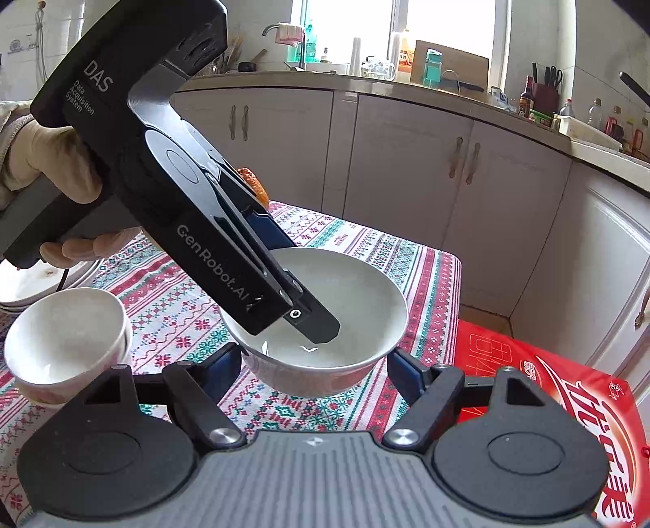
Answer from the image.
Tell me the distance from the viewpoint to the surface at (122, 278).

322 millimetres

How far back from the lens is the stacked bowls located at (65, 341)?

192 millimetres

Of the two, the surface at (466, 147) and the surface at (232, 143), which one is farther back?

The surface at (232, 143)

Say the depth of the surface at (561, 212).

733 millimetres

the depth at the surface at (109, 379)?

75 millimetres

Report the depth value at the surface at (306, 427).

206 millimetres

